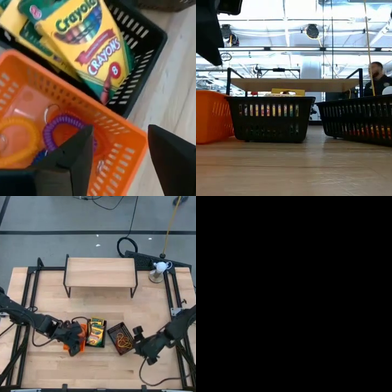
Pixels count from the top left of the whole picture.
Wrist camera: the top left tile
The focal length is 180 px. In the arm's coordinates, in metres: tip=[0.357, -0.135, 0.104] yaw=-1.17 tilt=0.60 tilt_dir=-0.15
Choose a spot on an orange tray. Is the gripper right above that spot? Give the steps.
Orange tray: at (10, 87)
Going straight down, the gripper lands at: (82, 128)
Error right in the image ≈ -0.077 m
Error up in the image ≈ 0.040 m
Image right, in the arm's axes = (cos(yaw), sin(yaw)) = (cos(-1.17), sin(-1.17)) = (0.390, -0.921)
Image up, in the arm's axes = (-sin(yaw), cos(yaw)) = (0.921, 0.390)
Move = error right × image right + error up × image up = -0.077 × (0.390, -0.921) + 0.040 × (0.921, 0.390) = (0.007, 0.087) m
Target = tip + move = (0.357, -0.135) + (0.007, 0.087) = (0.364, -0.048) m
Length of the move = √(0.007² + 0.087²) = 0.087 m
Lined up (within 0.02 m)? 0.087 ≥ 0.02, so no
